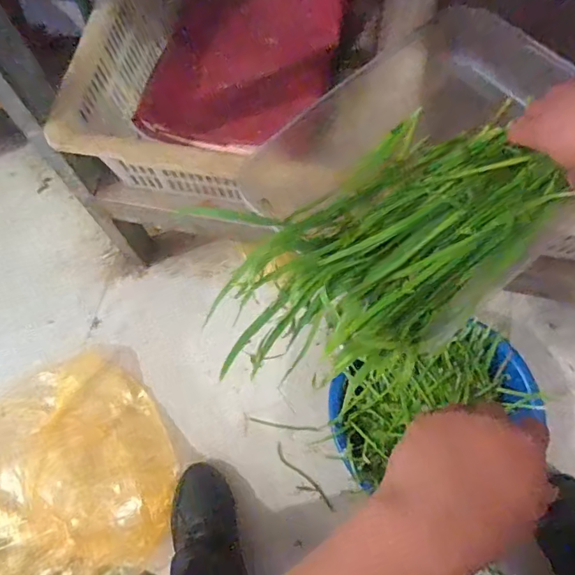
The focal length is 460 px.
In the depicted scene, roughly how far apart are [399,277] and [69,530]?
0.670 meters

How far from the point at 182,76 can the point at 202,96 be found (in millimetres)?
48

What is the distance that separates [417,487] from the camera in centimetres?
25.5

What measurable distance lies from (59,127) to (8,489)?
24.39 inches

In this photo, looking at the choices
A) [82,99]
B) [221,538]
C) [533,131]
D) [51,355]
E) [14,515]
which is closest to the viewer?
[533,131]

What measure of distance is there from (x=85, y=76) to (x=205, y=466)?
2.052 ft

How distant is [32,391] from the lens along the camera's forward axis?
81.7cm

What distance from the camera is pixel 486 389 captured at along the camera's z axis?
751 millimetres

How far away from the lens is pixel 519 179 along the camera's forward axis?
456mm

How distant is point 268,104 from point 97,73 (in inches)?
9.67

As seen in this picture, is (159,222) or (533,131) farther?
(159,222)

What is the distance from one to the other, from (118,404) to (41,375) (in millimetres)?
155

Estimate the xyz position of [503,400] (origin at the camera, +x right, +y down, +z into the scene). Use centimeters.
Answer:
(35.8, 18.9, 76.2)

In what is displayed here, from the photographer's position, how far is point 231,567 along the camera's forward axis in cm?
67.0

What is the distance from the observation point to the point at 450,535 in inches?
9.64

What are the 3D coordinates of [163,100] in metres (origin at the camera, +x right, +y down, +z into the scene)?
(-0.187, -0.281, 0.700)

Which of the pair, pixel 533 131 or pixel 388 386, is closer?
pixel 533 131

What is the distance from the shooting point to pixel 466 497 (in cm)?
25.5

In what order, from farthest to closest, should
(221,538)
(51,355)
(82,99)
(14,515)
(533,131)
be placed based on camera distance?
(51,355)
(14,515)
(221,538)
(82,99)
(533,131)

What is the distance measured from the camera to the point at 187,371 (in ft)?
2.760

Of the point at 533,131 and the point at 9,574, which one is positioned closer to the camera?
the point at 533,131

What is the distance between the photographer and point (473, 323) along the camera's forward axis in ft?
2.564

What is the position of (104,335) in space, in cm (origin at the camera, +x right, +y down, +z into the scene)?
(-35.7, 9.5, 88.2)
